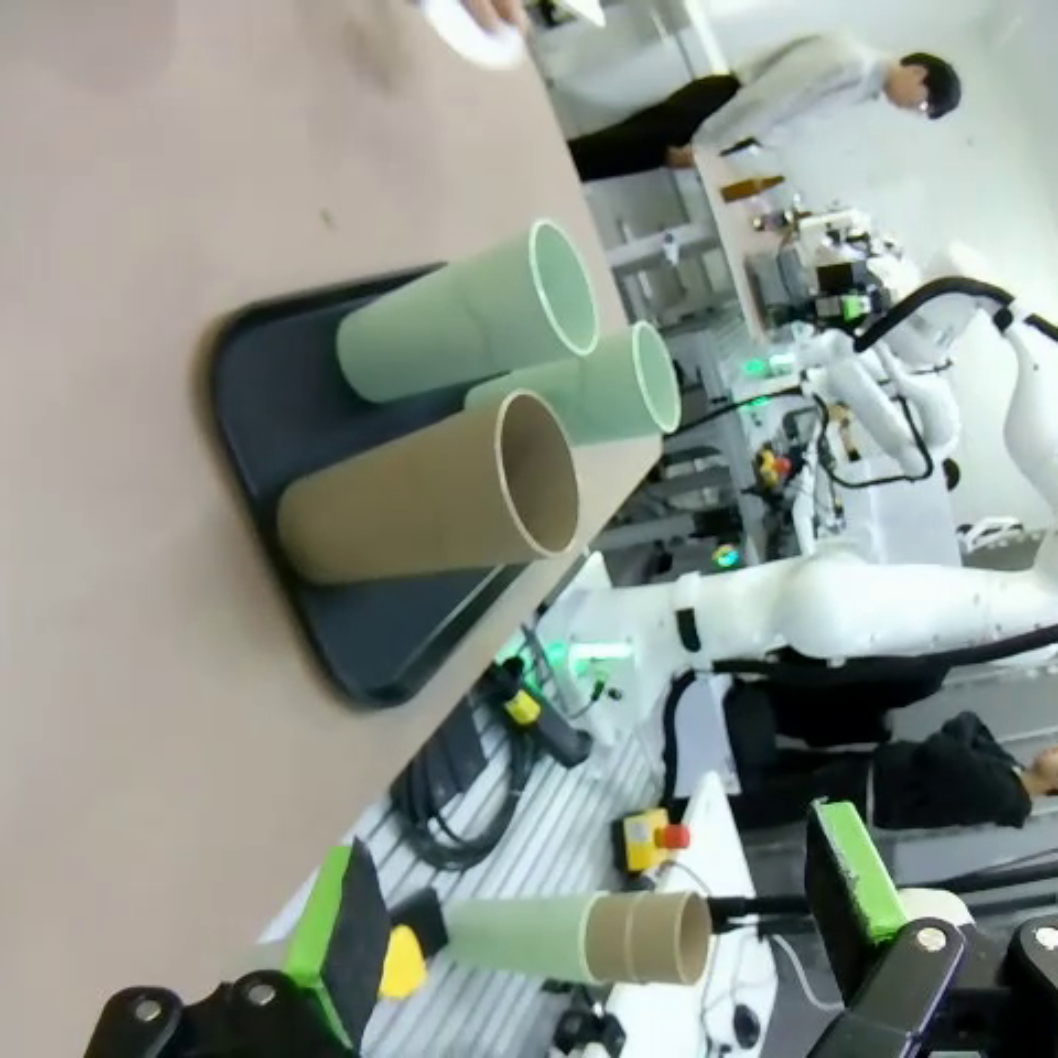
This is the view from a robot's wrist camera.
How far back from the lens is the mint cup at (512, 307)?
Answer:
That's 42.2 centimeters.
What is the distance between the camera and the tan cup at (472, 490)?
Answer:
35.6 centimeters.
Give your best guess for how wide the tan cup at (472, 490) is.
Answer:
I'd say 7.1 centimeters.
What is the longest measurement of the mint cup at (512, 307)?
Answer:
around 16.3 centimeters
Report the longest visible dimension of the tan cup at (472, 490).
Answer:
Estimated 16.3 centimeters.
